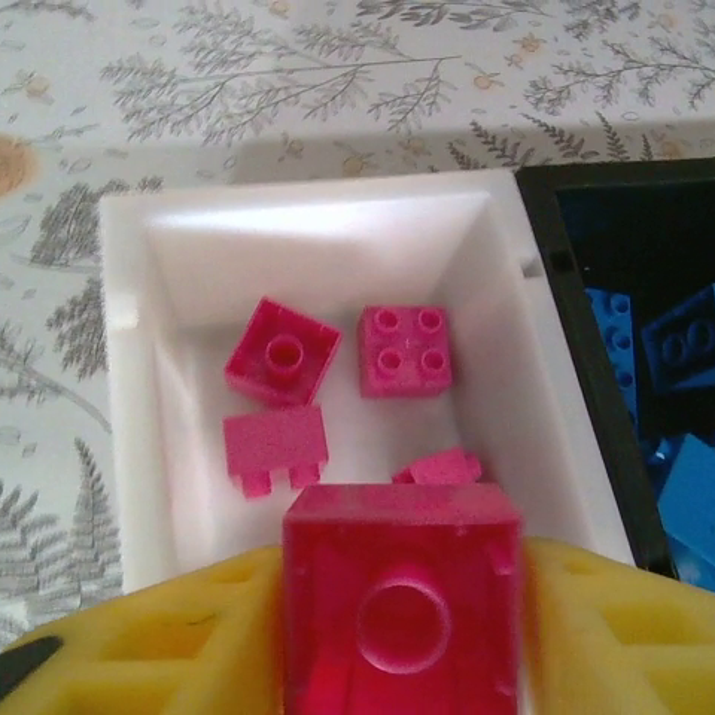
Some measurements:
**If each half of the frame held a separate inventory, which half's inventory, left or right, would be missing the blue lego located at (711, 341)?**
Left

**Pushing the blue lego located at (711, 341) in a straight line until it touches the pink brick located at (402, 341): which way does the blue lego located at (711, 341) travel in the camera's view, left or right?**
Left

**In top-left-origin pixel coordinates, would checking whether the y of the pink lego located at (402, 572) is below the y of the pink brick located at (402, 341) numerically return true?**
No

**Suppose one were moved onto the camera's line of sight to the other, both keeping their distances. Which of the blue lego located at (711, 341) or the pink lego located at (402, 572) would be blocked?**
The blue lego

